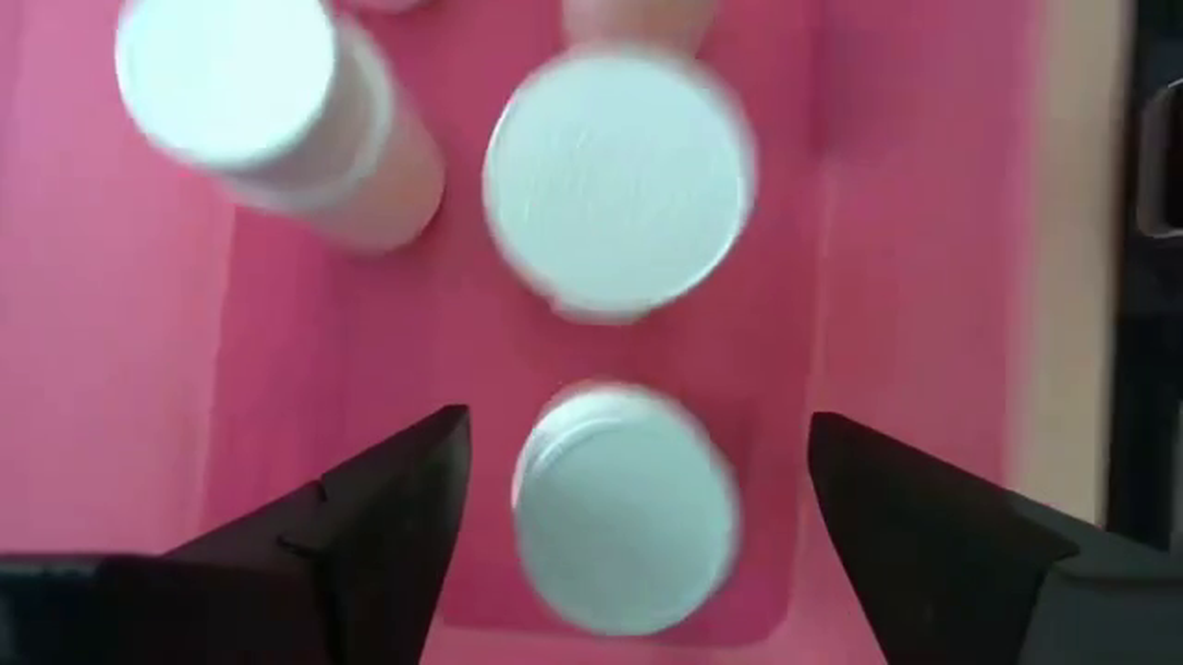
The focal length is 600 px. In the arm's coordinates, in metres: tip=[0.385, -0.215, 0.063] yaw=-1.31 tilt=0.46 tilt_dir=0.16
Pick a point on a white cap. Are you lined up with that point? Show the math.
White cap: pixel (625, 507)
Where the gripper would land: (651, 441)
Gap right in the picture ≈ -0.006 m
Gap up in the picture ≈ -0.010 m
Picture right, in the arm's axes = (cos(yaw), sin(yaw)) = (cos(-1.31), sin(-1.31)) = (0.258, -0.966)
Picture up, in the arm's axes = (-sin(yaw), cos(yaw)) = (0.966, 0.258)
Move = gap right * picture right + gap up * picture up = -0.006 * (0.258, -0.966) + (-0.010) * (0.966, 0.258) = (-0.011, 0.003) m
New position = tip + move = (0.385, -0.215) + (-0.011, 0.003) = (0.374, -0.212) m
Distance to move = sqrt((-0.011)^2 + 0.003^2) = 0.011 m
Lined up (within 0.02 m)? 0.011 < 0.02, so yes
